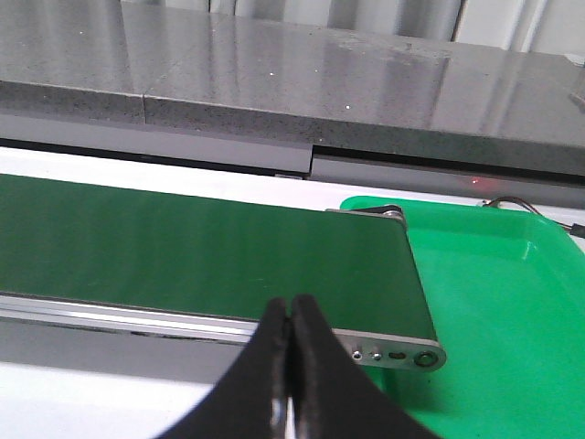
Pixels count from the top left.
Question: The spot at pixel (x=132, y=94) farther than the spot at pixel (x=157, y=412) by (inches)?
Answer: The additional distance from the camera to the spot at pixel (x=132, y=94), beyond the spot at pixel (x=157, y=412), is 10 in.

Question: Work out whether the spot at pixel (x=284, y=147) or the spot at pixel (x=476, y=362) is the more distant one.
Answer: From the camera's viewpoint, the farther of the spot at pixel (x=284, y=147) and the spot at pixel (x=476, y=362) is the spot at pixel (x=284, y=147).

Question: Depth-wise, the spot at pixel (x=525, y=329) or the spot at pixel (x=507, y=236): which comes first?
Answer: The nearer to the camera, of the spot at pixel (x=525, y=329) and the spot at pixel (x=507, y=236), is the spot at pixel (x=525, y=329).

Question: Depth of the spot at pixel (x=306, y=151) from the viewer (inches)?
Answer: From the look of it, the spot at pixel (x=306, y=151) is 24 in from the camera.

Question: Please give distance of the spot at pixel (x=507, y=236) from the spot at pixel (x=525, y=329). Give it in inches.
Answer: The actual distance between the spot at pixel (x=507, y=236) and the spot at pixel (x=525, y=329) is close to 6 in.

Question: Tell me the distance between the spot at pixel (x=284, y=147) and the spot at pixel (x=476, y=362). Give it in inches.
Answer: The vector from the spot at pixel (x=284, y=147) to the spot at pixel (x=476, y=362) has a length of 14 in.

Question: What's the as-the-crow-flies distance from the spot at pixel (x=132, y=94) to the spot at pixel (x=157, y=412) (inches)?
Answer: The 3D distance between the spot at pixel (x=132, y=94) and the spot at pixel (x=157, y=412) comes to 15 in.

